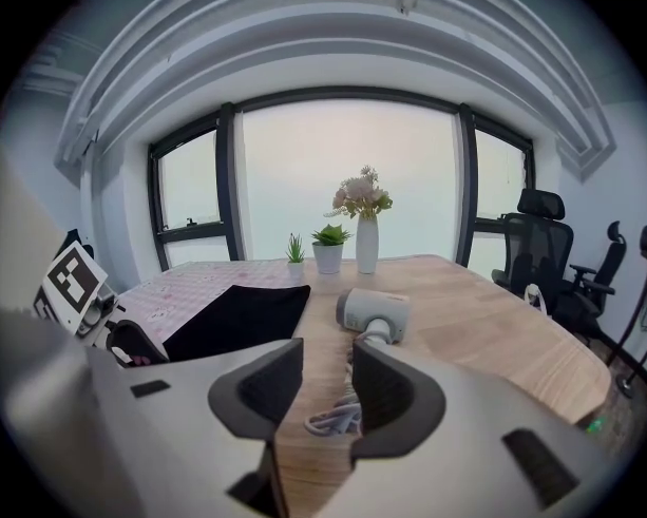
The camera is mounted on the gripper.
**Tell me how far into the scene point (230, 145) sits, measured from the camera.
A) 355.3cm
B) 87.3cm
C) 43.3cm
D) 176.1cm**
B) 87.3cm

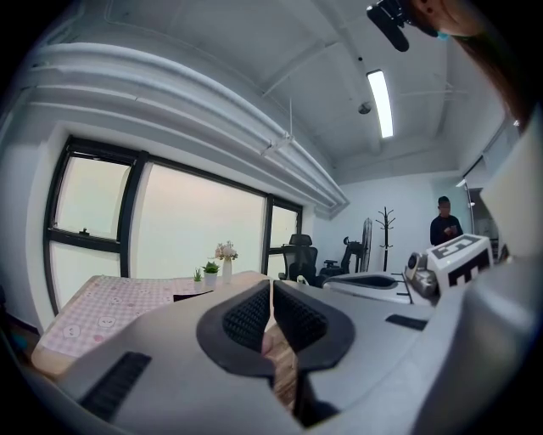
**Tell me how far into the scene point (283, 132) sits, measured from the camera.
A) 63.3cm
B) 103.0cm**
B) 103.0cm

